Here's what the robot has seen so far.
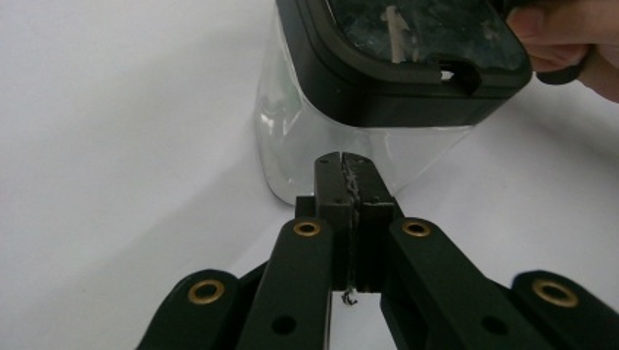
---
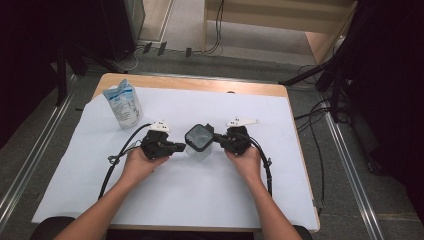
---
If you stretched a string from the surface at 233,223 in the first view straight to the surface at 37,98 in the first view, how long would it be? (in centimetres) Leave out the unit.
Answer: 10.5
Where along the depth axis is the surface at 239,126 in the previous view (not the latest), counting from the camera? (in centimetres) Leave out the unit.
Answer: 16.4
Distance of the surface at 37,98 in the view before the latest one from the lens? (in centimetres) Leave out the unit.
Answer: 14.1
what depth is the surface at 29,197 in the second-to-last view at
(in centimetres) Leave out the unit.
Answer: 12.1
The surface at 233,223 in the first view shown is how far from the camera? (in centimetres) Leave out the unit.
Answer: 13.7
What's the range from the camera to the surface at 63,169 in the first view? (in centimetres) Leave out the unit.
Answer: 12.9
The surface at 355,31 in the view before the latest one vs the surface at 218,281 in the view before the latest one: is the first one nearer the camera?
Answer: No.
